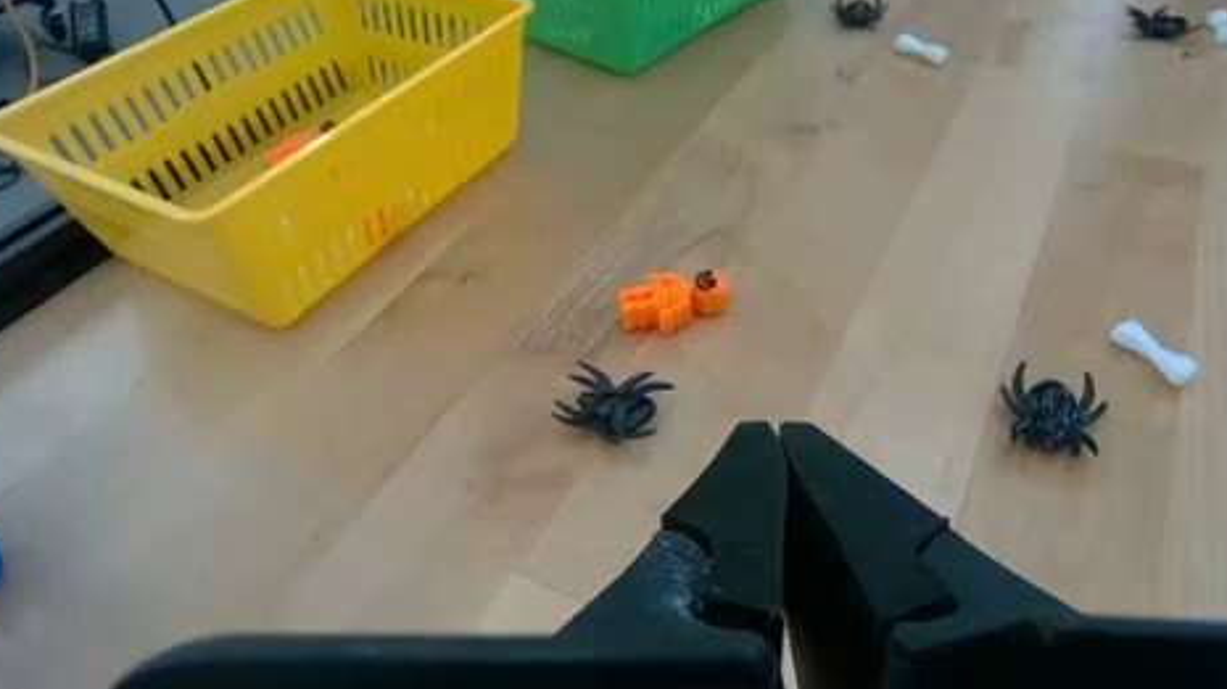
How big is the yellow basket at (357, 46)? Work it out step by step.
True size ≈ 15.5 cm
Edges: (101, 238), (522, 35)
Apparent size = sqrt((522 - 101)^2 + (238 - 35)^2) = 467 px
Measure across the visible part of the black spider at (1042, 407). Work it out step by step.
True size ≈ 2.4 cm
Edges: (1006, 402), (1098, 417)
Apparent size = sqrt((1098 - 1006)^2 + (417 - 402)^2) = 93 px
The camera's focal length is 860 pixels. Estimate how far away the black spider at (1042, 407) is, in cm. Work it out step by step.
Distance from the camera = focal length * true size / apparent size = 860 * 2.4 / 93 = 22.2 cm
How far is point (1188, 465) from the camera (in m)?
0.218
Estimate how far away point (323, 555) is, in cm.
21.2
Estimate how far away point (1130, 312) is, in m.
0.261
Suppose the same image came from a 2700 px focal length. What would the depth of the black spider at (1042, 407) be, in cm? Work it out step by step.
Distance from the camera = focal length * true size / apparent size = 2700 * 2.4 / 93 = 69.7 cm
